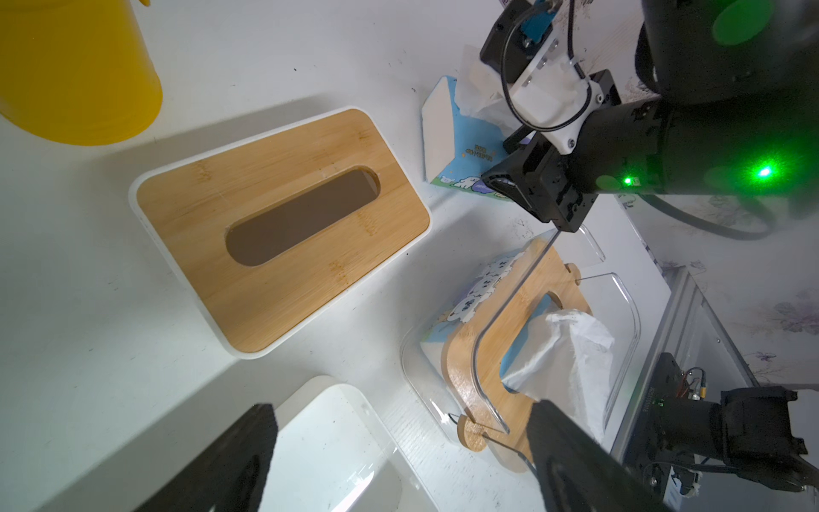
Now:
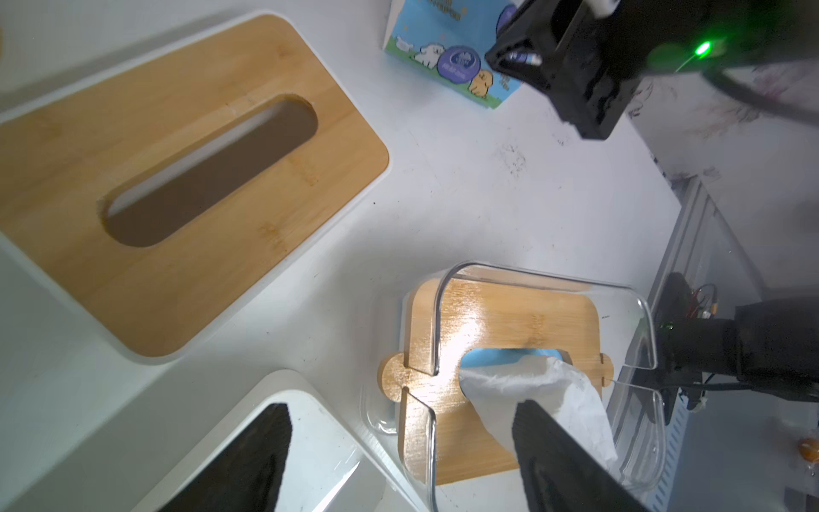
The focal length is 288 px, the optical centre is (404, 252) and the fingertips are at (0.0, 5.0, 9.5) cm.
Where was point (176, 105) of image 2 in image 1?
[286, 166]
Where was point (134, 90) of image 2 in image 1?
[261, 153]
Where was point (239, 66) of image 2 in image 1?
[331, 143]
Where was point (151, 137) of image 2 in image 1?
[267, 187]
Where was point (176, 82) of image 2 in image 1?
[288, 150]
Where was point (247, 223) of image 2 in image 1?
[321, 259]
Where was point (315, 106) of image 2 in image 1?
[379, 176]
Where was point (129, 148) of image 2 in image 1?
[251, 193]
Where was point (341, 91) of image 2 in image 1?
[399, 167]
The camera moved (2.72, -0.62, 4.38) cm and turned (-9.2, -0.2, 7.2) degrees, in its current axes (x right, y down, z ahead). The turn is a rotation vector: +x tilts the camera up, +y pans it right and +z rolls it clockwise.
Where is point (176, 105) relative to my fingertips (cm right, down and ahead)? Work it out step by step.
In image 1: (286, 166)
Lens distortion: small
With the camera's turn undone = (286, 166) rotated by (9.2, 0.2, -7.2) degrees = (267, 130)
Disparity in x = 267 − 176 = 91 px
Pixels from centre = 267 − 404 = -137 px
Depth = (focal length × move right − pixels from centre × move ahead) ÷ disparity = (288 × 2.72 − (-137) × 4.38) ÷ 91 = (783.36 − (-600.06)) ÷ 91 = 1383.42 ÷ 91 = 15.2 cm
Right of the camera ≈ -12.1 cm
Down from the camera ≈ -7.3 cm
From the fingertips = (right, down, depth) − fingertips = (-12.1, -7.3, 15.2) − (0.0, 5.0, 9.5) = (-12.1, -12.3, 5.7) cm
If I closed now, would that point be between the fingertips? no
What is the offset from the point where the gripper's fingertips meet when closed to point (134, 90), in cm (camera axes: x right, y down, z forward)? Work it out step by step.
In image 1: (261, 153)
Lens distortion: small
With the camera's turn undone = (261, 153) rotated by (9.2, 0.2, -7.2) degrees = (238, 119)
Disparity in x = 238 − 134 = 104 px
Pixels from centre = 238 − 404 = -166 px
Depth = (focal length × move right − pixels from centre × move ahead) ÷ disparity = (288 × 2.72 − (-166) × 4.38) ÷ 104 = (783.36 − (-727.08)) ÷ 104 = 1510.44 ÷ 104 = 14.5 cm
Right of the camera ≈ -13.7 cm
Down from the camera ≈ -7.7 cm
From the fingertips = (right, down, depth) − fingertips = (-13.7, -7.7, 14.5) − (0.0, 5.0, 9.5) = (-13.7, -12.7, 5.0) cm
If I closed now, would that point be between the fingertips? no
